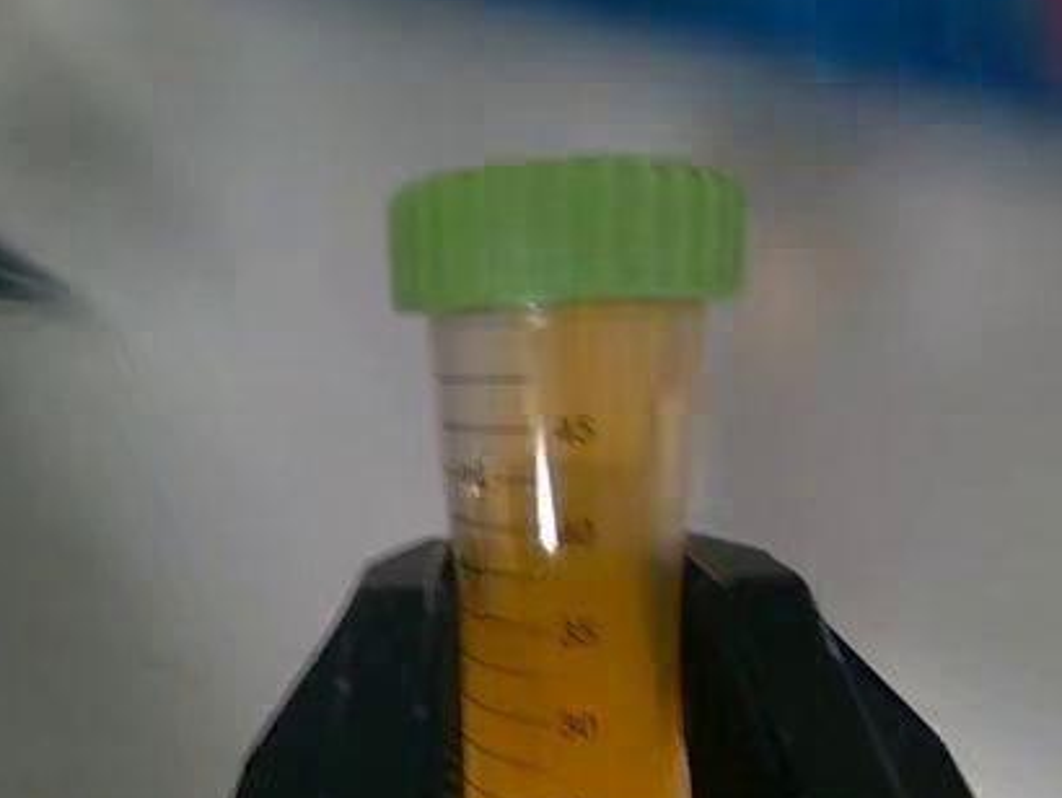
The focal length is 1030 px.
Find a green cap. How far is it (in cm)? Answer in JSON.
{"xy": [615, 226], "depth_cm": 8.2}
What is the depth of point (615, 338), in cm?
8.7
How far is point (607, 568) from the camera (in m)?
0.093
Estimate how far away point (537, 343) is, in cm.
8.7
